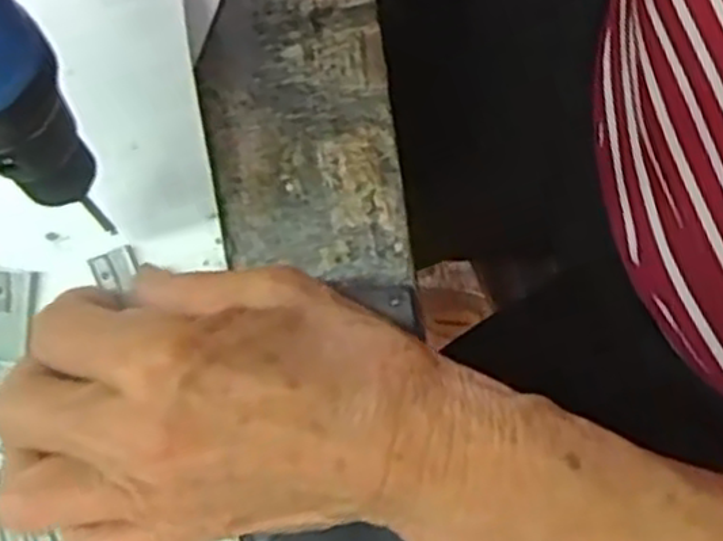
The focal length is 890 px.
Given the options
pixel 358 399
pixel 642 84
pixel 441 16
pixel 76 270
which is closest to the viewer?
pixel 358 399

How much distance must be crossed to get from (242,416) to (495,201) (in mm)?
295

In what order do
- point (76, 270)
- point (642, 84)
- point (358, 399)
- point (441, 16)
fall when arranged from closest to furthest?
1. point (358, 399)
2. point (76, 270)
3. point (642, 84)
4. point (441, 16)

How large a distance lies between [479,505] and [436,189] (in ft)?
0.953

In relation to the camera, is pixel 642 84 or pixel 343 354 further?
pixel 642 84

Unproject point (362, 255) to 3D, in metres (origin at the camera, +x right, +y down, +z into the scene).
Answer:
(0.001, -0.005, 0.275)

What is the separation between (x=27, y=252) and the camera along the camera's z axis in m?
0.280

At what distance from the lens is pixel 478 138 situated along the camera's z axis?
47.5cm

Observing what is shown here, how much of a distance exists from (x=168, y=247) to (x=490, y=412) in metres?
0.119

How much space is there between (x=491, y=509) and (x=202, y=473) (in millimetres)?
70

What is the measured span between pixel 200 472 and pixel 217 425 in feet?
0.044

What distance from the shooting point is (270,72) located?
293 mm

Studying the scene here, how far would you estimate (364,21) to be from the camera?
294 millimetres

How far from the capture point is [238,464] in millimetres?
207

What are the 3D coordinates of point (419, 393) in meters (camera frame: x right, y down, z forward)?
(0.014, 0.030, 0.211)

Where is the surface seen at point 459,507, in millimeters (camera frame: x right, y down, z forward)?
(24, 58, 212)

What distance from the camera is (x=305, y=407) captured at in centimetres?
20.6

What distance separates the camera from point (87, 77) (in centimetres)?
29.0

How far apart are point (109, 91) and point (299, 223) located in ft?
0.239

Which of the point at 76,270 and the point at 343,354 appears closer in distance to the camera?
the point at 343,354

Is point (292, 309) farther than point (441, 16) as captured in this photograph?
No

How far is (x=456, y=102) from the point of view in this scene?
1.574 ft

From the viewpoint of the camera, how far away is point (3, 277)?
11.03 inches
